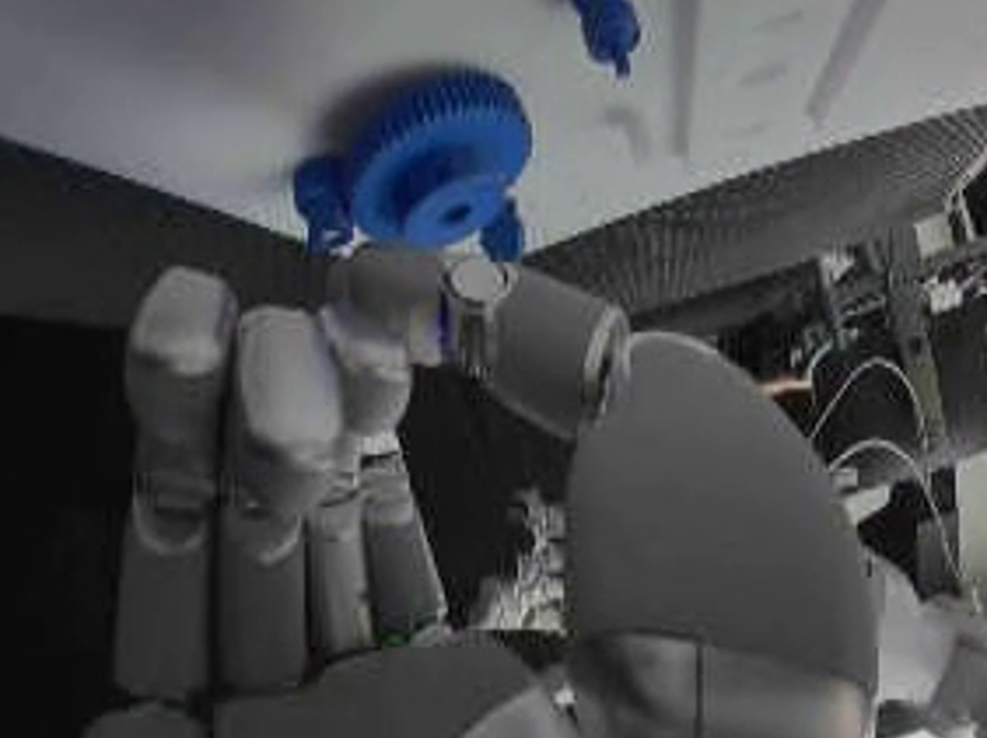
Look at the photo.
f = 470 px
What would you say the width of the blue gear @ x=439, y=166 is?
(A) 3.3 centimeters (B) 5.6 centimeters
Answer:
(B) 5.6 centimeters
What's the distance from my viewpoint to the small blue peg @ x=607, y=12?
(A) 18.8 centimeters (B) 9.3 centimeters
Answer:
(B) 9.3 centimeters
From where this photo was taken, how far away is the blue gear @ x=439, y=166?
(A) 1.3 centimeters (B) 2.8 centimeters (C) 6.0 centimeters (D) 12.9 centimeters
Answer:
(D) 12.9 centimeters
